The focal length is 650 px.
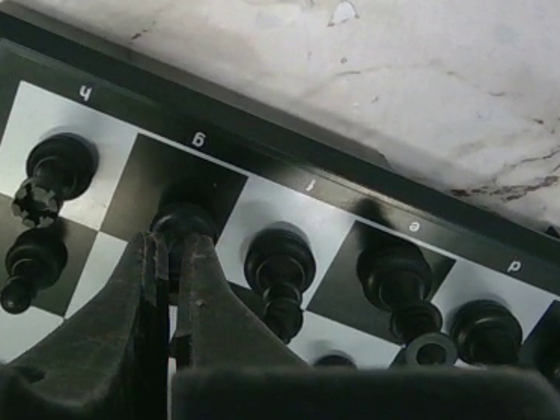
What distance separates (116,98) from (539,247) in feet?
0.402

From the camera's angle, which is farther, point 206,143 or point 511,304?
point 511,304

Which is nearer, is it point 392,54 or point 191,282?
point 191,282

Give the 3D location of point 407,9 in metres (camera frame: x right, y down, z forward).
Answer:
(0.033, -0.053, 0.175)

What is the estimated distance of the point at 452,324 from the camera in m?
0.197

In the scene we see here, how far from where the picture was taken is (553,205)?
0.204m

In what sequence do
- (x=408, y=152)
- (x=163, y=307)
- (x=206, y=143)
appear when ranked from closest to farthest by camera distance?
(x=163, y=307), (x=206, y=143), (x=408, y=152)

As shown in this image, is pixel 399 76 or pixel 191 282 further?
pixel 399 76

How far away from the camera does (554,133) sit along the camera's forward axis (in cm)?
19.4

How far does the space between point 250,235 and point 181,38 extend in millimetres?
57

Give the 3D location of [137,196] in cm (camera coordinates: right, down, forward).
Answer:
(-3.9, -0.4, 17.5)

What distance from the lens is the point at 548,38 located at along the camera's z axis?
18.2 centimetres

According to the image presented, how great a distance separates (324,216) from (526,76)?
0.068m

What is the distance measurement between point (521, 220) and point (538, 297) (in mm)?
23

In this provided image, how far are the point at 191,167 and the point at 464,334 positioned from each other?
91 mm

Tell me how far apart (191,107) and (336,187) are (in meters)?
0.044

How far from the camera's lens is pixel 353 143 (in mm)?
190

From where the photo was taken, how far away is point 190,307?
0.323 feet

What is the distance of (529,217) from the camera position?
0.673ft

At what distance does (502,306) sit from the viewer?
19.6cm

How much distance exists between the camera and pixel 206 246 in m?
0.136

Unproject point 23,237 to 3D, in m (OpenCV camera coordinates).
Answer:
(-0.072, 0.008, 0.176)

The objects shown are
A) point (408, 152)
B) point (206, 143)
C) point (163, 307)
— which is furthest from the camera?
point (408, 152)
